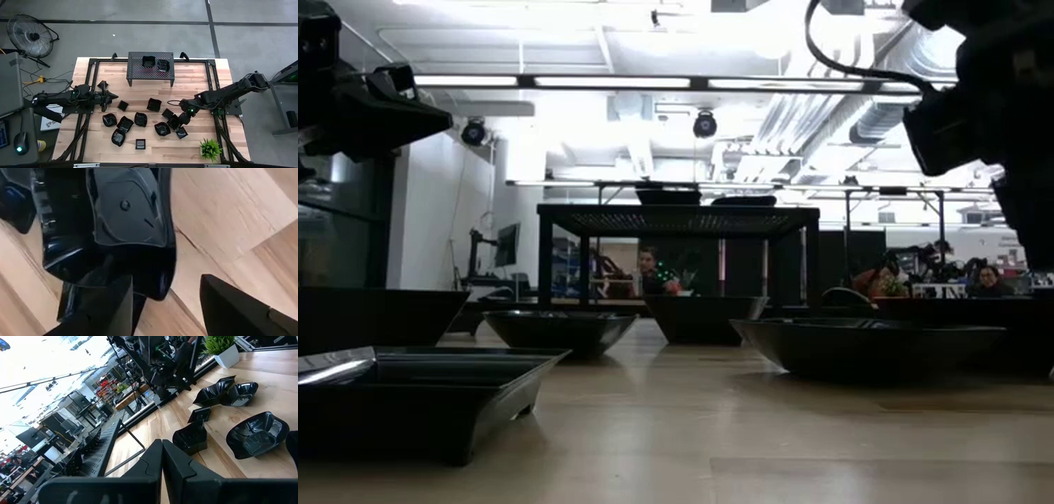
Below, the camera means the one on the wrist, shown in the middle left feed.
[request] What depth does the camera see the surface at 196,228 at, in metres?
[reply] 0.162m
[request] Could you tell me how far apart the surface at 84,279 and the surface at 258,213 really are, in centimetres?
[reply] 10.6cm
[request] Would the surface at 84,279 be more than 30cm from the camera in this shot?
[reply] No
